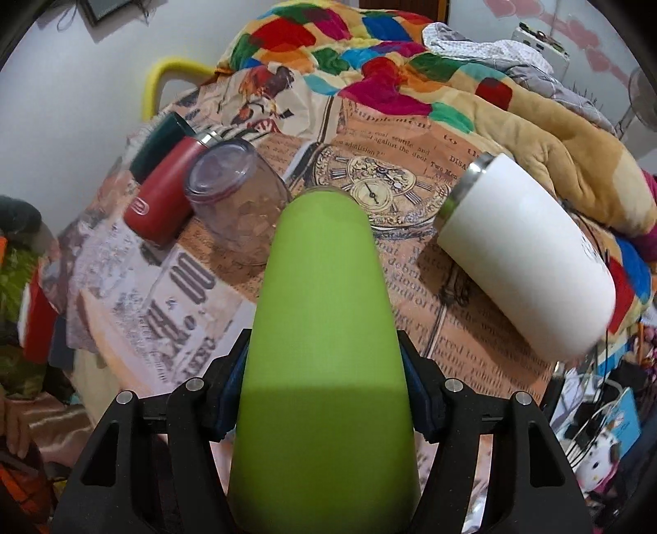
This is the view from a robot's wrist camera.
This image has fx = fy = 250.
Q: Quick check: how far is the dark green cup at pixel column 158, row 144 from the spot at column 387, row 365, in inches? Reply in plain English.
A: I get 11.9 inches.
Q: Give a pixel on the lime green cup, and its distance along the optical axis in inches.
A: column 325, row 329, 3.4 inches
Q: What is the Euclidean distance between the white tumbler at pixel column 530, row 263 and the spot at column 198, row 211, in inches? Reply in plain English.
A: About 7.9 inches, straight-line.
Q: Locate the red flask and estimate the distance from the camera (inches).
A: column 164, row 201, 7.7 inches
